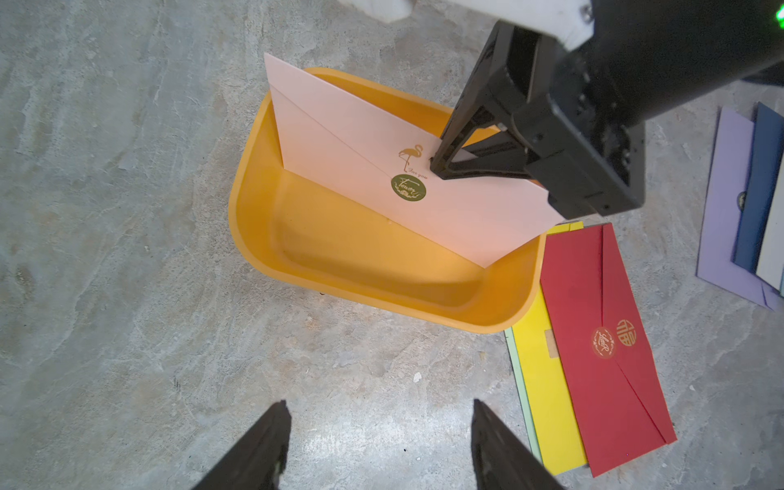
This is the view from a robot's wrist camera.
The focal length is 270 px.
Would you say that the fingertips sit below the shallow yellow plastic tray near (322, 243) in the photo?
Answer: yes
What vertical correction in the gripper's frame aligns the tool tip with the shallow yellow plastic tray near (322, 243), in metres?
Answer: down: 0.022 m
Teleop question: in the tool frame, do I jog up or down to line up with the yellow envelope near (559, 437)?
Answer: down
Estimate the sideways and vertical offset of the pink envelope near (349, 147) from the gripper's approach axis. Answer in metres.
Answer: left: 0.026 m, up: 0.061 m
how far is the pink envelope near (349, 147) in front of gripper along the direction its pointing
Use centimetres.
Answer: 16.9 cm
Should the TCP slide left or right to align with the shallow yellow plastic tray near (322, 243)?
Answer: left
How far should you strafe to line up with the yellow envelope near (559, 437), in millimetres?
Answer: right: 174 mm
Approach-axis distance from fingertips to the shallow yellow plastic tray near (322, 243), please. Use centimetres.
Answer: 17.5 cm
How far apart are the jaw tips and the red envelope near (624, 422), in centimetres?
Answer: 32.4 cm
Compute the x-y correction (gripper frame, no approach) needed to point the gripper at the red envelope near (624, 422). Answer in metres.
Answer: right: 0.246 m, down: 0.178 m
